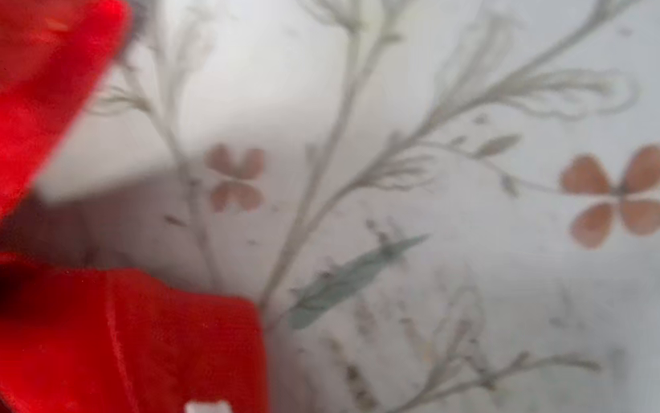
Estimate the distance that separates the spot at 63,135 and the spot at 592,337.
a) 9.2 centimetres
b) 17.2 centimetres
a
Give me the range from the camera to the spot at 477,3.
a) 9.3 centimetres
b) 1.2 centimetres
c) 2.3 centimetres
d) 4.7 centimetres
a
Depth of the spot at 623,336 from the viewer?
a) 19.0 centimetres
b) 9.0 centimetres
b
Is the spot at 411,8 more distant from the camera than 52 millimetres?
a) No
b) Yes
b
